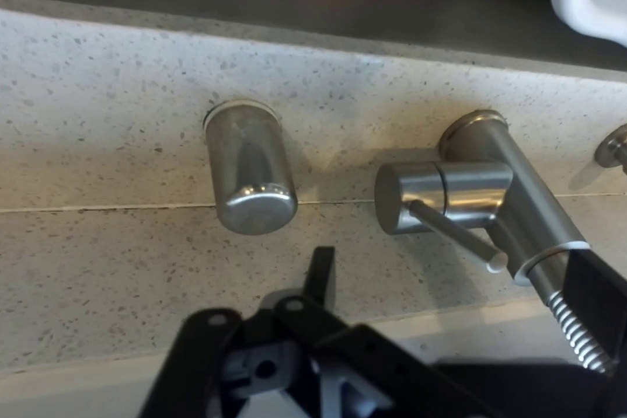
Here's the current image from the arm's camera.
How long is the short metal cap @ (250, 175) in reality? Estimated 79 millimetres.
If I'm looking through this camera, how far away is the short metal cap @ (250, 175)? It's about 220 millimetres away.
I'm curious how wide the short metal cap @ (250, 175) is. Around 41 millimetres across.
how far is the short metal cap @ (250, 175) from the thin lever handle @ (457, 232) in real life It comes to 108 millimetres.
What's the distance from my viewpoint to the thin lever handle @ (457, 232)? I'd say 207 millimetres.
